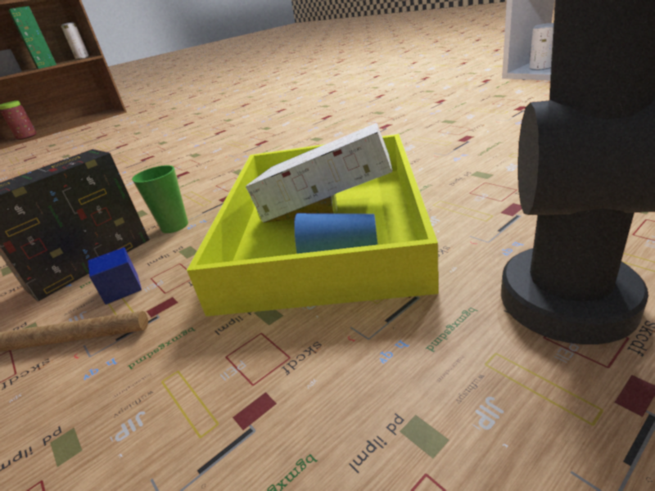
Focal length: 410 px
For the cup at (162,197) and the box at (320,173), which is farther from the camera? the cup
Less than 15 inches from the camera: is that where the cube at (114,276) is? no
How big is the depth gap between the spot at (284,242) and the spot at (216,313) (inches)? 5 inches
